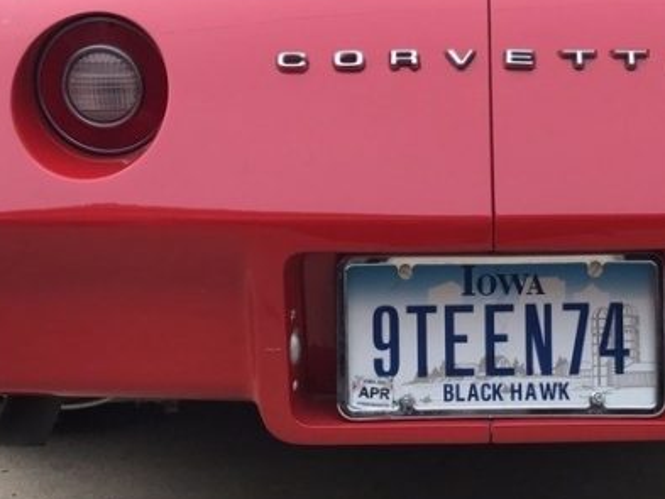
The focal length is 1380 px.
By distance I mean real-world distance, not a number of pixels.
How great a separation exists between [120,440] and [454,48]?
164cm

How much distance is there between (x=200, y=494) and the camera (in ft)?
9.21

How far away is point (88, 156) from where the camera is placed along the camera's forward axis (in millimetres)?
1884

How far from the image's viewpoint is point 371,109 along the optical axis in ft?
5.89

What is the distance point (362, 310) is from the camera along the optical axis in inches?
74.2

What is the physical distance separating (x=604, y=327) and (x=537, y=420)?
0.52 ft

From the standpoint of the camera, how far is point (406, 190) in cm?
177

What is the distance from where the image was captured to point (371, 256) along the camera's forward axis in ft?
6.08

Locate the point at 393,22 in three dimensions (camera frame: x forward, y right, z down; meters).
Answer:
(1.82, 0.08, -0.30)

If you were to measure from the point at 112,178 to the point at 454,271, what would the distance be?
47 cm

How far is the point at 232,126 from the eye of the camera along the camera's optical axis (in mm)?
1813

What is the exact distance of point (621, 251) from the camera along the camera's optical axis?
1787 mm

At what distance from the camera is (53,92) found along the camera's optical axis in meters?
1.90

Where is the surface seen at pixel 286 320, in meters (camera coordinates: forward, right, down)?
(1.86, -0.06, 0.10)

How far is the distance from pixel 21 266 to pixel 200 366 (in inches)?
10.7

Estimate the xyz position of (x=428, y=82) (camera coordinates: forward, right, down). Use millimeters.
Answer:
(1794, 126, -217)

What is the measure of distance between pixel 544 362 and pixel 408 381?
0.19 meters

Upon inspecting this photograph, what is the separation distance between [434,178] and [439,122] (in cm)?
8
